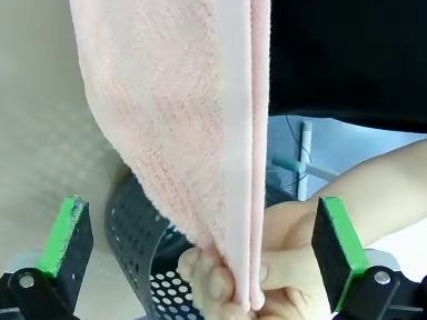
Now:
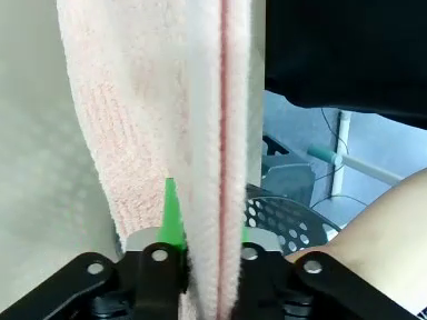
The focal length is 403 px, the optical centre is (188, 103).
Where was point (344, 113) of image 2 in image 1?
[306, 124]
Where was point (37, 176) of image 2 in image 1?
[39, 170]
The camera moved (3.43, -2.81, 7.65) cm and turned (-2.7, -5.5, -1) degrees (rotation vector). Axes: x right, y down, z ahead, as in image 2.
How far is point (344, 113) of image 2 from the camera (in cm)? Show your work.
Same point in image 1: (306, 124)
Lens distortion: too large to triangulate
Depth by eye ≈ 200.7 cm
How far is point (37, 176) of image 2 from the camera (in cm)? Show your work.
Same point in image 1: (39, 170)
Lens distortion: too large to triangulate
Depth by eye ≈ 49.8 cm
